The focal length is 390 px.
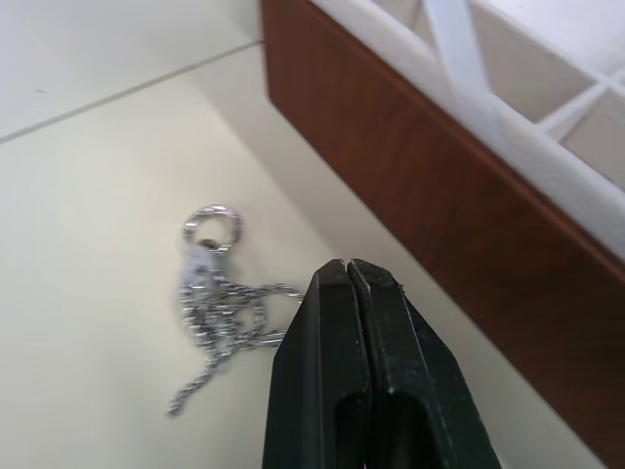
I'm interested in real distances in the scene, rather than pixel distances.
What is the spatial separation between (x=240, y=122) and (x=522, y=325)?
0.124 metres

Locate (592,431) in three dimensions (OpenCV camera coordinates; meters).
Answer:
(0.070, 0.050, 0.095)

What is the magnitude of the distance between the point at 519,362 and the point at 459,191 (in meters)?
0.054

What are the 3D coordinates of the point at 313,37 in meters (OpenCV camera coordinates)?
(0.001, -0.055, 0.109)

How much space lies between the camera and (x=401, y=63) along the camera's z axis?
8.9 cm

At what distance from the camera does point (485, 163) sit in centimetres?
7.9

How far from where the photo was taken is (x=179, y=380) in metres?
0.108

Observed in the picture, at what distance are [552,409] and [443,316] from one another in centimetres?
3.7

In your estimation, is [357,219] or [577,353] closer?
[577,353]

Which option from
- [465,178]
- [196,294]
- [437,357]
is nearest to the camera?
[437,357]

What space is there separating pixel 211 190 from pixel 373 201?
0.058 meters

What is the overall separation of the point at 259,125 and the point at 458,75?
0.094 m

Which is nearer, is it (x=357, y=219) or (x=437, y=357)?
(x=437, y=357)

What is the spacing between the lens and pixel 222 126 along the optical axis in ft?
0.516

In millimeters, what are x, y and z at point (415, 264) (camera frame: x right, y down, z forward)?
(33, 10, 123)

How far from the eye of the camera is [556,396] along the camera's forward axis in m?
0.099

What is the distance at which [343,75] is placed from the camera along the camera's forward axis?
0.348ft

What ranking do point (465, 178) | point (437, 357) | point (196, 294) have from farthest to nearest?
1. point (196, 294)
2. point (465, 178)
3. point (437, 357)

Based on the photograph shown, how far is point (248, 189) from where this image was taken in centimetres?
14.1

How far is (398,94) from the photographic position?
0.091 metres

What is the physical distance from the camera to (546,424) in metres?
0.104

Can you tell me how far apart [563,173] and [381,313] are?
4.1cm

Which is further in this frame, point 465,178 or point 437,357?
point 465,178
